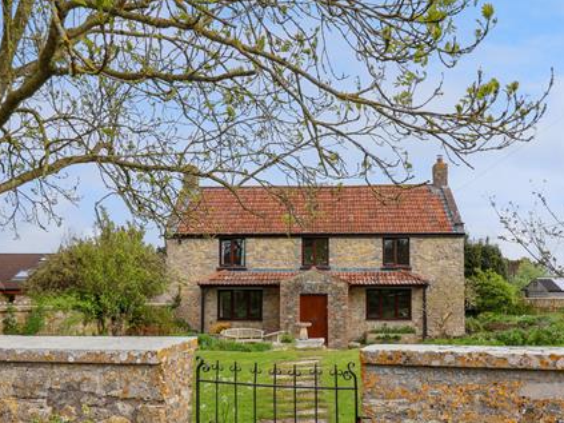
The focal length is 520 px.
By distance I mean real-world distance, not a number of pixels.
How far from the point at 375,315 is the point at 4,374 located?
19.2m

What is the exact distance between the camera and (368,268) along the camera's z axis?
74.3ft

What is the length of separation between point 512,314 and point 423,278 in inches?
264

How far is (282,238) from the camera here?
908 inches

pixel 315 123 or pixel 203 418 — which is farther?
pixel 203 418

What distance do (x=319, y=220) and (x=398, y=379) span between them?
63.7ft

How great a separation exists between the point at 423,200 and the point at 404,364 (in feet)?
69.5

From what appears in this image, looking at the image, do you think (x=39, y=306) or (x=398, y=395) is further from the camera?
(x=39, y=306)

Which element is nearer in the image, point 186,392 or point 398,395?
point 398,395

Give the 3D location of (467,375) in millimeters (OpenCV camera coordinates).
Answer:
(1313, 1158, 3475)

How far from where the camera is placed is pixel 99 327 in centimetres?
2044

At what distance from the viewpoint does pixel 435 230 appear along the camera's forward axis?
2224cm

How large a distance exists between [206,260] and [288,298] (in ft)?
14.6

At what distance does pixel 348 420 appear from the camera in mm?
7259

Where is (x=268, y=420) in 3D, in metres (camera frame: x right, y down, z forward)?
(-0.17, 3.03, 7.40)

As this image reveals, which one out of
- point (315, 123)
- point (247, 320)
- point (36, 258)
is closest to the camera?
point (315, 123)

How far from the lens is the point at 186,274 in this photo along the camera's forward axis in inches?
923

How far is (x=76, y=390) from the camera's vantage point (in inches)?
164

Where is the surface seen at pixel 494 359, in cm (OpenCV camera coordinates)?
(147, 102, 339)

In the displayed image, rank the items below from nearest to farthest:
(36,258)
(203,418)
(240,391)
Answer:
(203,418), (240,391), (36,258)

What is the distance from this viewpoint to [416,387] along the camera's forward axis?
3562mm

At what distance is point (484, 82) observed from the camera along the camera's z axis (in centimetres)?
383

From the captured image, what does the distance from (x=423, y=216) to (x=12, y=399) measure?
67.6 ft
